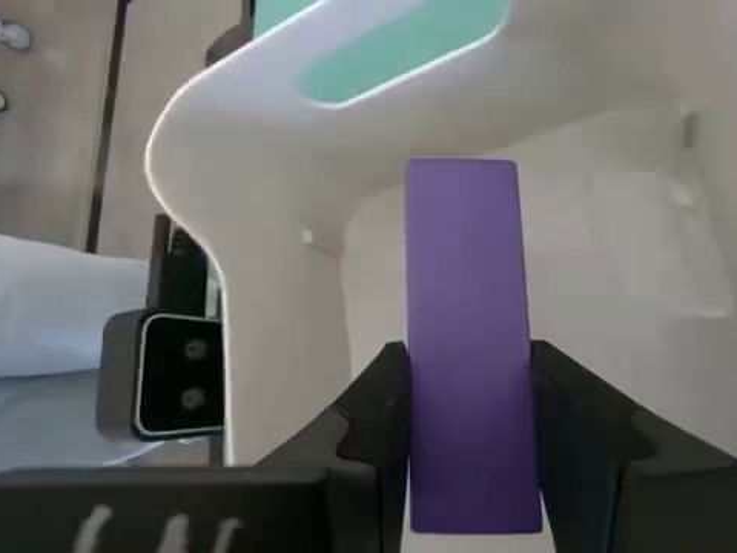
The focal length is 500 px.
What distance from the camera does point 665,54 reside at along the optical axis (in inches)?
5.39

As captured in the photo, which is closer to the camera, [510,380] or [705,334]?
[510,380]

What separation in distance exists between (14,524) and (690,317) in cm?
14.2

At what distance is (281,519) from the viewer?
1.41 inches

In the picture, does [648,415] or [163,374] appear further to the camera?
[163,374]

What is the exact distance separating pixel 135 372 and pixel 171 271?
0.134ft

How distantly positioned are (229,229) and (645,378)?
0.420ft

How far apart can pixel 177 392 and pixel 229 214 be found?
0.07 m

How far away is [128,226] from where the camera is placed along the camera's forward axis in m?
1.74

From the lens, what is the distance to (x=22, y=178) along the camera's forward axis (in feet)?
7.37

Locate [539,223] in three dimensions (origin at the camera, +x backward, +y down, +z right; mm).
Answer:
(-153, -17, 54)

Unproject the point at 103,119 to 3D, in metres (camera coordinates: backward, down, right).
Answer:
(-1.956, -0.593, -0.992)

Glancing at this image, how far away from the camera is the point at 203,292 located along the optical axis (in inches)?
8.19

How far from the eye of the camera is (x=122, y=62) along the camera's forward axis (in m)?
1.96

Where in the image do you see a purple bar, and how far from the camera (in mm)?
(464, 370), 98 mm

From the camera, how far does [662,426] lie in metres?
0.06

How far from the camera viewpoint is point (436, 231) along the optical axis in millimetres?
107

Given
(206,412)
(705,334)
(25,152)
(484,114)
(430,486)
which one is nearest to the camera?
(430,486)
